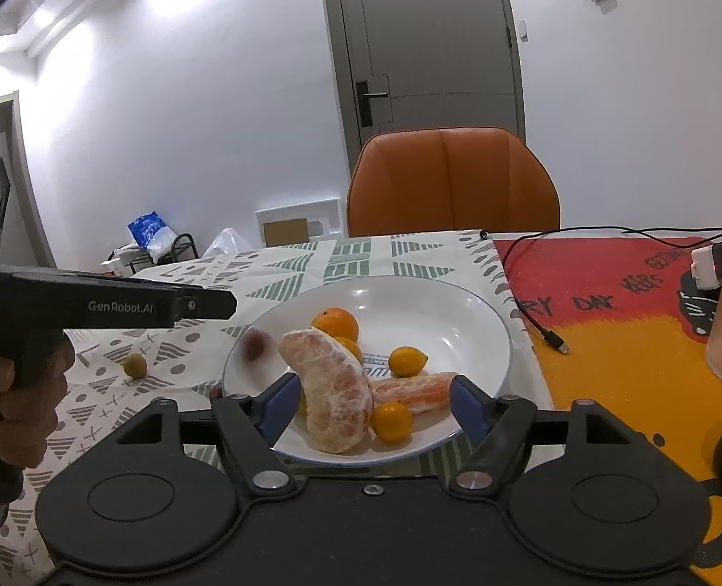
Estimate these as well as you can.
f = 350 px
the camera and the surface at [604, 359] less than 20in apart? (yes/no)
yes
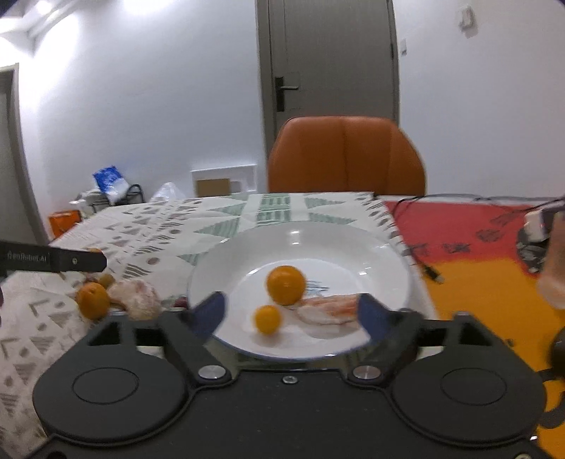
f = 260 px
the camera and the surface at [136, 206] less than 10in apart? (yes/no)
no
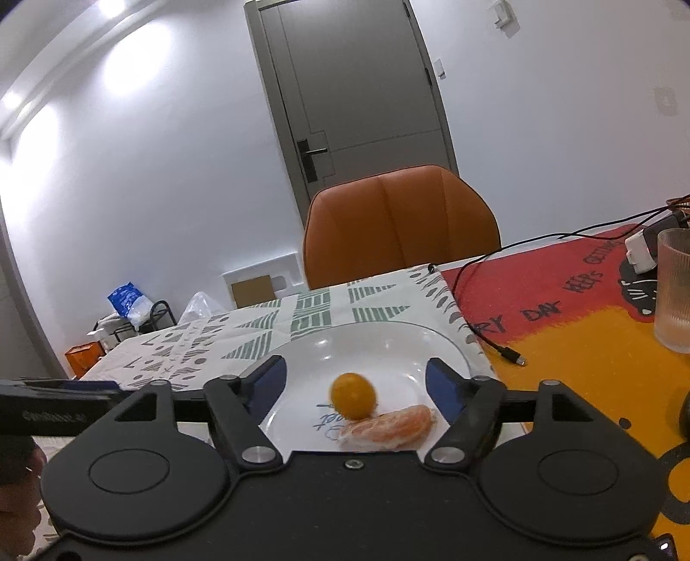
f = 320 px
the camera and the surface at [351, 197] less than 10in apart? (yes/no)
no
